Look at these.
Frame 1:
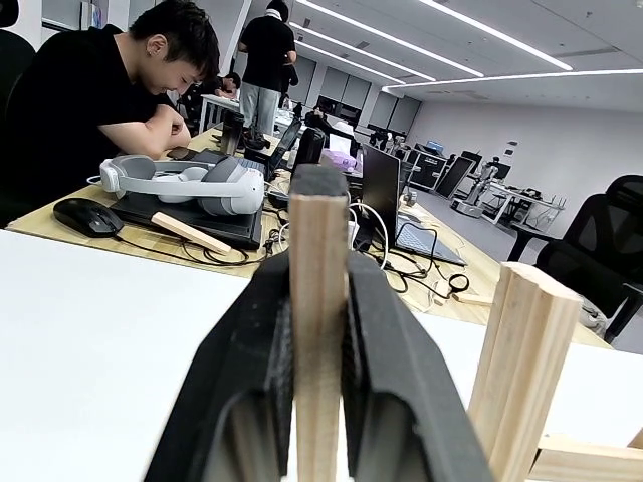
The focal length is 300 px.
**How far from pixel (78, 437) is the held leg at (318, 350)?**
Approximately 0.277 m.

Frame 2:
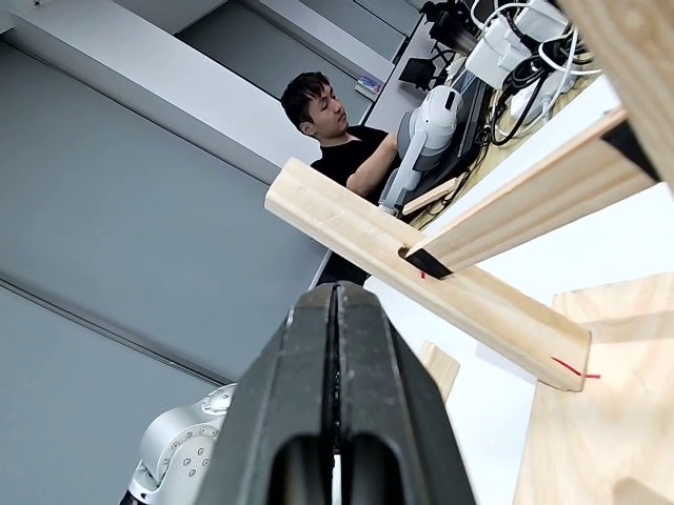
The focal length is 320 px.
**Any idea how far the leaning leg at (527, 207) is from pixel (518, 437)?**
I'd say 0.181 m.

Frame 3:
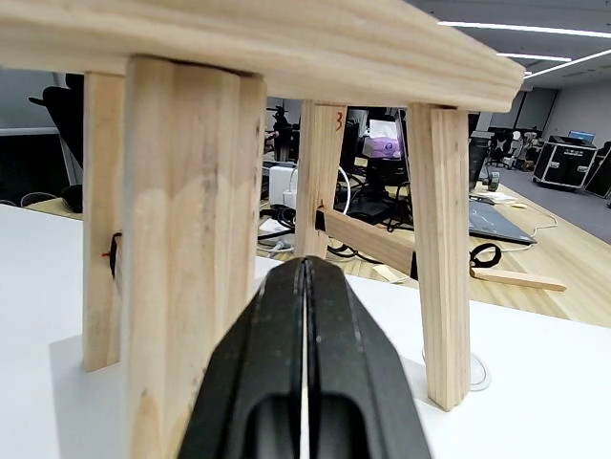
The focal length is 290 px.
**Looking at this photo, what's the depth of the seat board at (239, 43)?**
0.069 m from the camera.

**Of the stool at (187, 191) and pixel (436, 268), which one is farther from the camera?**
Probably pixel (436, 268).

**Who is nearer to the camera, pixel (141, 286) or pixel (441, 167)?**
Should be pixel (141, 286).

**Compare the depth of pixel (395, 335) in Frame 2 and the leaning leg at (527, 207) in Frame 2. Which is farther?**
Looks like the leaning leg at (527, 207) in Frame 2.

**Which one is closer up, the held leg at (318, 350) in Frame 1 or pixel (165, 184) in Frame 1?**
The held leg at (318, 350) in Frame 1, I think.

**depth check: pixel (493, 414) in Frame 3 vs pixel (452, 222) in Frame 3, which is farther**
Pixel (493, 414) in Frame 3 sits farther back.

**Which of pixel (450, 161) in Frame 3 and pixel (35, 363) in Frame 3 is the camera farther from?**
Pixel (35, 363) in Frame 3 sits farther back.

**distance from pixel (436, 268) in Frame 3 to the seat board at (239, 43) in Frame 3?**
Somewhere around 0.163 m.

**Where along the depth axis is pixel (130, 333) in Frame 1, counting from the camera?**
About 0.339 m from the camera.

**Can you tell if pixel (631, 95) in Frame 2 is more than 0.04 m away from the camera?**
Yes.

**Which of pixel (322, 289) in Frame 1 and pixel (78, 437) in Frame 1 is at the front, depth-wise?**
pixel (322, 289) in Frame 1

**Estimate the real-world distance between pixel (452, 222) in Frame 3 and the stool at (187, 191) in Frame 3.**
Best guess: 0.155 m.

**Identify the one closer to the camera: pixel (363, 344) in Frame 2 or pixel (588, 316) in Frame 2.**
Pixel (363, 344) in Frame 2 is closer.

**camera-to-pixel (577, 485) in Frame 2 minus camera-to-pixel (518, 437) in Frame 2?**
I'd say -0.068 m.

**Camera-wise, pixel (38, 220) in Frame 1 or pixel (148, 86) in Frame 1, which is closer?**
Pixel (38, 220) in Frame 1 is nearer.

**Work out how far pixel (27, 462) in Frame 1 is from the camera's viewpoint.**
It's roughly 0.210 m from the lens.

